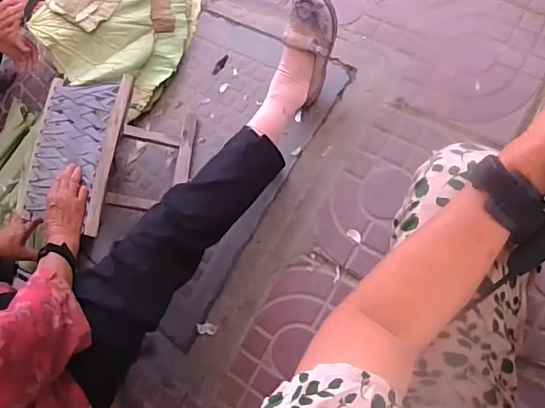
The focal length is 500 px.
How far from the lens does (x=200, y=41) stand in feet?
3.867

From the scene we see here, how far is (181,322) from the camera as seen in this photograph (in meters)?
0.932

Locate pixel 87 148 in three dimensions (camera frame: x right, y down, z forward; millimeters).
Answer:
(-352, -85, 879)

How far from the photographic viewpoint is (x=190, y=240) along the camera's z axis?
0.757m

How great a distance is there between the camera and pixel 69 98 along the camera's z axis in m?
0.923

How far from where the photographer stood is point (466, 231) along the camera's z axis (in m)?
0.329

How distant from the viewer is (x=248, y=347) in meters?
0.852

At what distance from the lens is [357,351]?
0.327 meters

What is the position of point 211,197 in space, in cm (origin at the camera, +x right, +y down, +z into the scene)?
(-9.7, -0.8, 78.5)

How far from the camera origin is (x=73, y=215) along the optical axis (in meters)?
0.808

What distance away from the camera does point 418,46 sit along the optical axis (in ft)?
3.007
